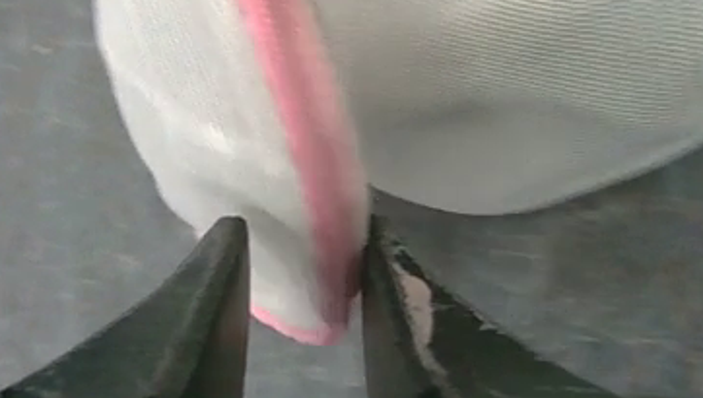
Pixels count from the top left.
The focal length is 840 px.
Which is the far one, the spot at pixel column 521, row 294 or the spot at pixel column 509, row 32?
spot at pixel column 521, row 294
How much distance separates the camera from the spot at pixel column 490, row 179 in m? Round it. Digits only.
0.17
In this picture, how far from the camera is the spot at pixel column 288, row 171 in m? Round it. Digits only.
0.12
